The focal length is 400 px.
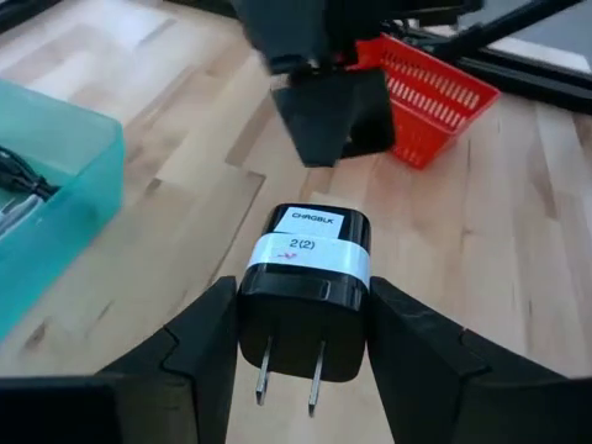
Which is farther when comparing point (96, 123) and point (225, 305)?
point (96, 123)

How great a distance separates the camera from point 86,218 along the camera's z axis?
0.933 ft

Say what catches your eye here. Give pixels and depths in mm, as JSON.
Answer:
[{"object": "black charger plug", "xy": [305, 296], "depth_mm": 90}]

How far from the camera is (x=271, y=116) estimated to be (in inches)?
17.99

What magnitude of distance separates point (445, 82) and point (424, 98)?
2.8 centimetres

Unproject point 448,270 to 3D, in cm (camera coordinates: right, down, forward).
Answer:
(13.1, 4.2, 35.5)

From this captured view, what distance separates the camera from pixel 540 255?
1.267 feet

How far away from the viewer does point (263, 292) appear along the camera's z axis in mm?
91

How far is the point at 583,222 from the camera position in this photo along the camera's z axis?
42.8 cm

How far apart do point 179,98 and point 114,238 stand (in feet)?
0.642

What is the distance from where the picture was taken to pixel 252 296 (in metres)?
0.091

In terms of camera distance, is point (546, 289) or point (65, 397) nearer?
point (65, 397)

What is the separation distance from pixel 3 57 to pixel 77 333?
346mm

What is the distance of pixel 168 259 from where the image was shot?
12.42 inches

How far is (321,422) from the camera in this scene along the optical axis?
0.893ft

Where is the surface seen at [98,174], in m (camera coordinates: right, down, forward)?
(-0.141, -0.034, 0.272)

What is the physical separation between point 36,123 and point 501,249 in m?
0.416

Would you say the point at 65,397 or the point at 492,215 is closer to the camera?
the point at 65,397
